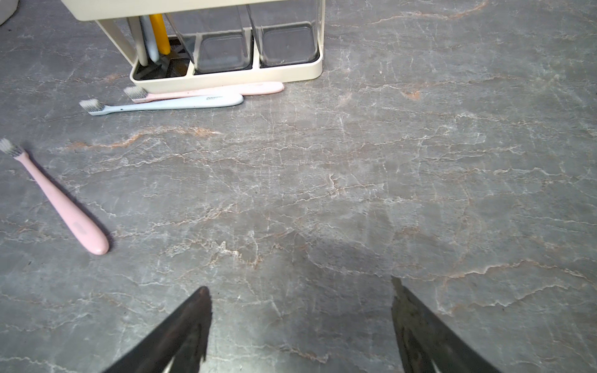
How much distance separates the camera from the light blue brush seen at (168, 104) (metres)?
Around 0.24 metres.
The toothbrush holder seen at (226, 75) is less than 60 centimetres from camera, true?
Yes.
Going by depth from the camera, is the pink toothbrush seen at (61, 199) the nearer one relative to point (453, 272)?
No.
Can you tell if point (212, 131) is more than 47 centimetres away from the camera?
No.
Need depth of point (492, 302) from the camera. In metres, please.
Around 0.15 metres.
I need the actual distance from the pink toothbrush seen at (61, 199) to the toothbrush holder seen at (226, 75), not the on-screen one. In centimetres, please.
Around 20 centimetres.
